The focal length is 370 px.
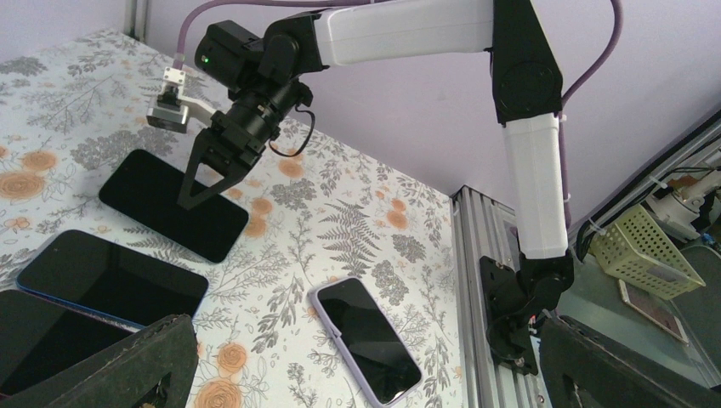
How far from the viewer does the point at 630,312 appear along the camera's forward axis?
0.75 metres

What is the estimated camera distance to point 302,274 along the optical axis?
1.507 ft

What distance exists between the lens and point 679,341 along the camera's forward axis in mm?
750

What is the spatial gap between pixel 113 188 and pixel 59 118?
0.542ft

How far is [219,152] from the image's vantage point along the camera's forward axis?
0.40 m

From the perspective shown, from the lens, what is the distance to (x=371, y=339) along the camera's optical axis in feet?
1.39

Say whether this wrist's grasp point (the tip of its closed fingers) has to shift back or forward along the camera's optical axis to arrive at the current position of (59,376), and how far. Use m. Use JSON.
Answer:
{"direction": "back", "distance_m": 0.033}

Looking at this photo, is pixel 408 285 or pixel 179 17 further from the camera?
pixel 179 17

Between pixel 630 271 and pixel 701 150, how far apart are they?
0.28 m

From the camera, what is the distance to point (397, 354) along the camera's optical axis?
42.5 centimetres

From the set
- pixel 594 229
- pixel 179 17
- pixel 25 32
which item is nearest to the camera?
pixel 25 32

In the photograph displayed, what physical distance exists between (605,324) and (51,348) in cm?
80.8

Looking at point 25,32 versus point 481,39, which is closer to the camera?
point 481,39

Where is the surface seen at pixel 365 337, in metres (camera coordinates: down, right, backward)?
(0.155, 0.004, -0.422)

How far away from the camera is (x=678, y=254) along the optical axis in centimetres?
86.6

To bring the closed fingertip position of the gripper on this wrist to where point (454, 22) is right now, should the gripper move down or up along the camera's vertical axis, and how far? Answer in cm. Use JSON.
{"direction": "up", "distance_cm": 20.6}

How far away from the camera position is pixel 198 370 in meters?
0.33

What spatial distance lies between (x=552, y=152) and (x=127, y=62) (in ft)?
2.12

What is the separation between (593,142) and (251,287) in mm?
693

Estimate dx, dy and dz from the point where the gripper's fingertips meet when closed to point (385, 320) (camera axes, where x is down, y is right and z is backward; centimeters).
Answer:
(11.0, 2.7, -35.5)

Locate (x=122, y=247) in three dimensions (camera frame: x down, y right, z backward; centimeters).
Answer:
(4.6, -24.3, -37.1)

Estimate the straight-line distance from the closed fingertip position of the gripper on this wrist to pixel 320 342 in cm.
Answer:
33.7

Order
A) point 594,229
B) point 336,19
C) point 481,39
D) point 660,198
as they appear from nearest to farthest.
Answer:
point 481,39
point 336,19
point 594,229
point 660,198

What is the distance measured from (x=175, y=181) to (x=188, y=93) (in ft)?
0.89

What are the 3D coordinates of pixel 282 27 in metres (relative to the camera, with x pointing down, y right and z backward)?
(-0.187, -0.085, -0.390)

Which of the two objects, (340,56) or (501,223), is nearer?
(340,56)

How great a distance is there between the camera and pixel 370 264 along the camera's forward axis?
1.721 ft
